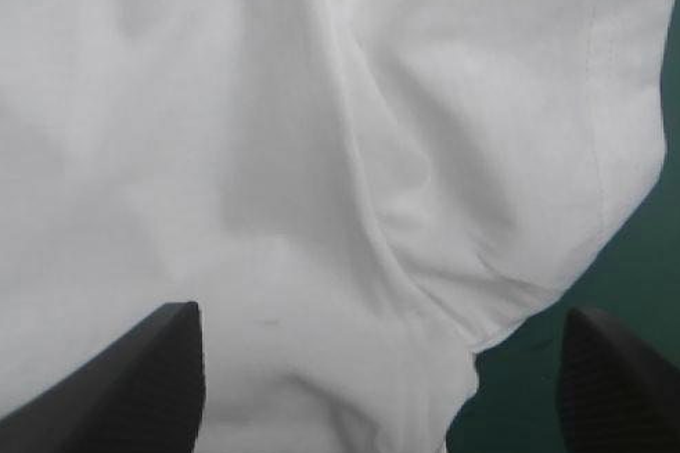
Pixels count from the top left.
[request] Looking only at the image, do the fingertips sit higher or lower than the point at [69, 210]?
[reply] lower
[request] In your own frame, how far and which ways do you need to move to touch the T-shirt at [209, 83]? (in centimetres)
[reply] left: 5.2, up: 2.5, forward: 10.1
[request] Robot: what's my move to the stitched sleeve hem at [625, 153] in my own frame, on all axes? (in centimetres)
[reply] right: 7.1, up: 0.9, forward: 8.5
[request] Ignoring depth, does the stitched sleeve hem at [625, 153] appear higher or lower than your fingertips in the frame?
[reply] higher
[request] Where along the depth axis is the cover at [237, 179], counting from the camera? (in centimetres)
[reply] 21.2
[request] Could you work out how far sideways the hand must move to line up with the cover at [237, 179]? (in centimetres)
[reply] left: 4.4
